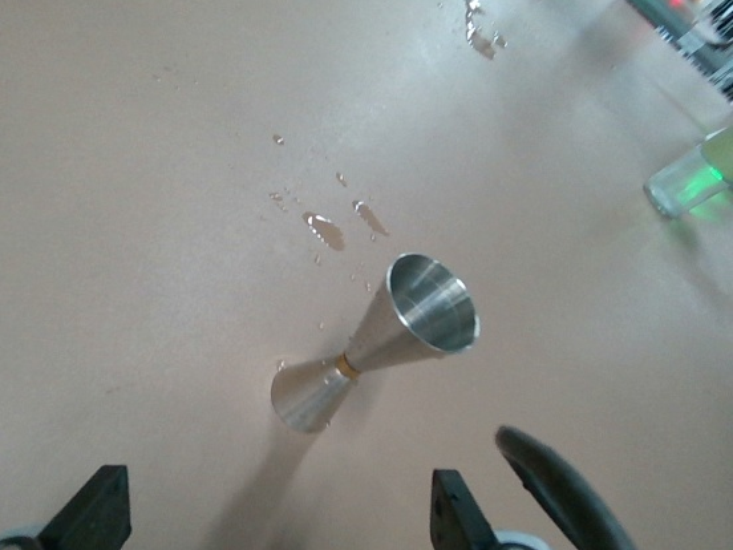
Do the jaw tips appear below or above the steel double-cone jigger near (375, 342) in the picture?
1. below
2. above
1
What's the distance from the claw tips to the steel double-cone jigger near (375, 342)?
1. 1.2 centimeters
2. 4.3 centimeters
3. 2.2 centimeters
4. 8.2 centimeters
4
